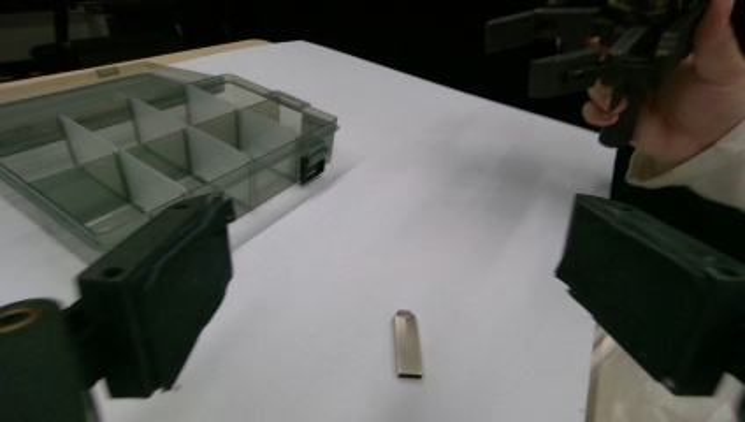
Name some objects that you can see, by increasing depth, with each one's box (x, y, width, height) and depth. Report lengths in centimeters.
1. silver USB flash drive: [394, 309, 29, 69]; 19.6 cm
2. clear plastic compartment box: [0, 69, 337, 181]; 22.6 cm

